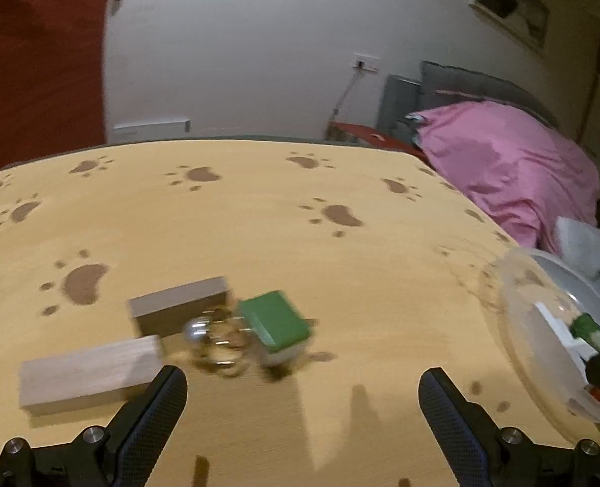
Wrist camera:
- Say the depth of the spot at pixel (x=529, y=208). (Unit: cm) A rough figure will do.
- 99 cm.
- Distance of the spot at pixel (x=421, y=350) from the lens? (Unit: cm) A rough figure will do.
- 20 cm.
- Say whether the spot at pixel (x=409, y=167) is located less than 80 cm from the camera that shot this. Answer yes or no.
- Yes.
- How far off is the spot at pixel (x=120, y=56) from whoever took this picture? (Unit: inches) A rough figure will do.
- 46 in.
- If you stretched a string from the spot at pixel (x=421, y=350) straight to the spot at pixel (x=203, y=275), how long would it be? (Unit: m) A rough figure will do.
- 0.17 m.
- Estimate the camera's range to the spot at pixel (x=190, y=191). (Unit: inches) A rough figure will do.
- 12 in.
